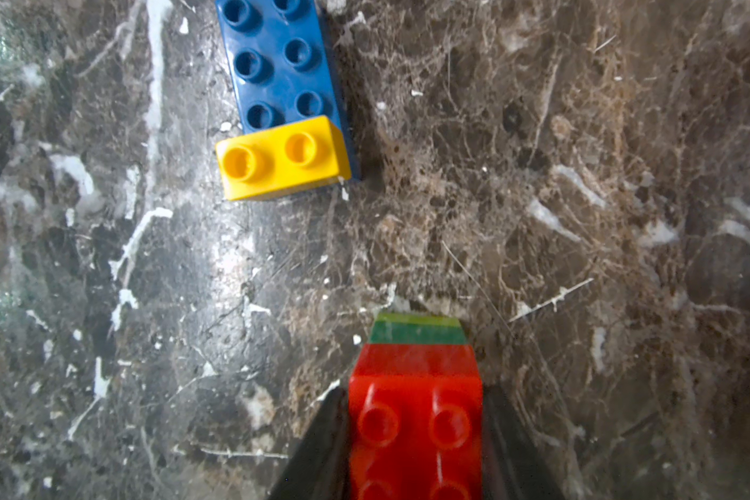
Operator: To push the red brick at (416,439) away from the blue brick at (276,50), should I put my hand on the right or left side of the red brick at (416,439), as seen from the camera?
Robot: left
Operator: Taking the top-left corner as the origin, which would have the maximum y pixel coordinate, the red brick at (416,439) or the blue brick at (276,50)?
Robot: the red brick
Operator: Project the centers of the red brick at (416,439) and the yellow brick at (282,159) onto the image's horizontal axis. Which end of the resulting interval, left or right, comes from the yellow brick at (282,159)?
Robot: left
